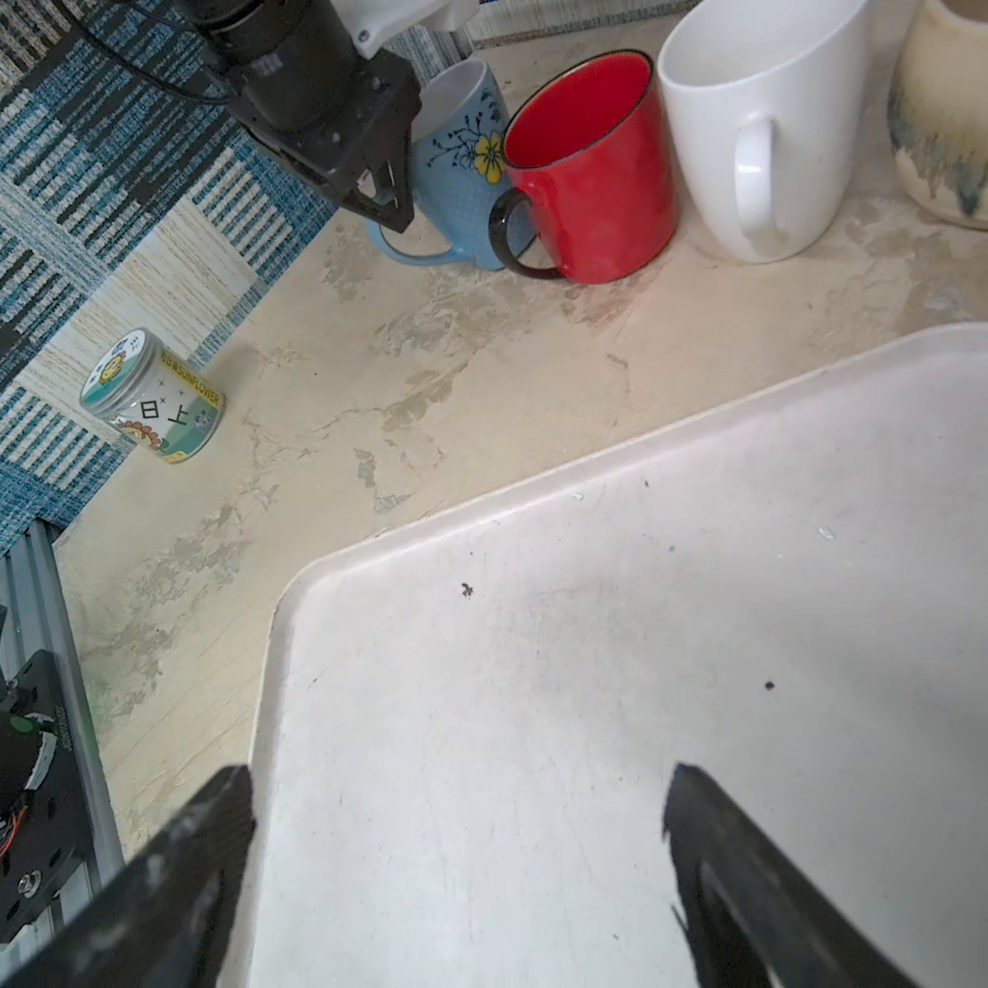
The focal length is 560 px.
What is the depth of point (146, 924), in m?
0.065
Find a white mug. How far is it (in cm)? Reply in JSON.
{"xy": [778, 135], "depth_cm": 23.1}
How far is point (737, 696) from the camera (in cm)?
20.8
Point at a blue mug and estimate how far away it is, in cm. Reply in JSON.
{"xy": [460, 179], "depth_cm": 34.8}
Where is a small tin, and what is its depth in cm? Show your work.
Location: (147, 393)
Opposite edges: (127, 432), (184, 363)
Size in the image = sqrt((184 - 127)^2 + (432 - 363)^2) = 89 px
Actual size: about 7.4 cm
Depth = focal length * actual size / size in the image = 560 * 7.4 / 89 = 46.6 cm
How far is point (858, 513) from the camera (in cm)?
21.7
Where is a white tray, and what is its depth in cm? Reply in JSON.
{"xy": [921, 537], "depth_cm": 20.2}
